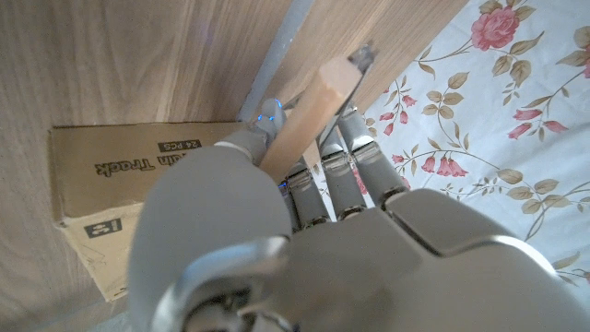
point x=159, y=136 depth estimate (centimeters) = 16.4
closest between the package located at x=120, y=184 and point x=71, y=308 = package located at x=120, y=184
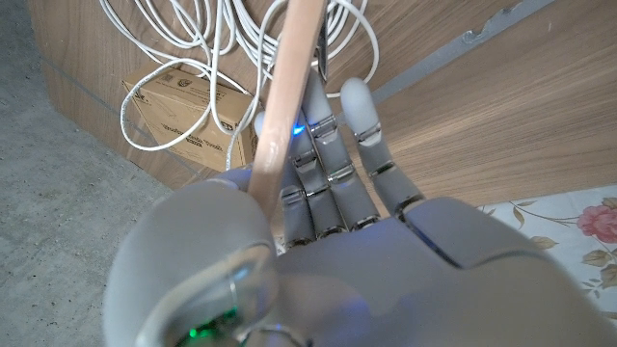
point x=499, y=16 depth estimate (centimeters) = 20.8
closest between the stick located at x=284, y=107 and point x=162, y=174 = stick located at x=284, y=107
